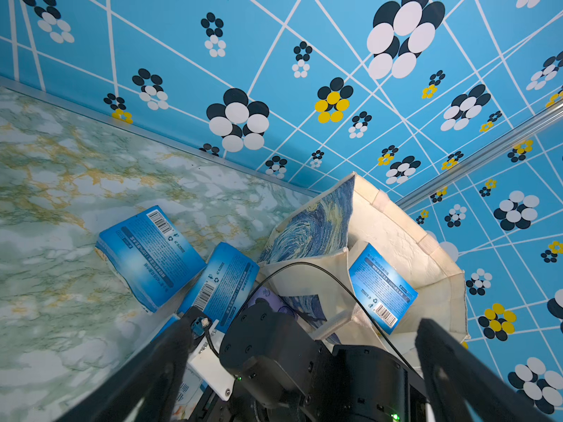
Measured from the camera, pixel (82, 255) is 39.4 cm away.
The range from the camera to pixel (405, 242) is 50.3 cm.
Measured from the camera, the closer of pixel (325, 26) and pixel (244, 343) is pixel (244, 343).
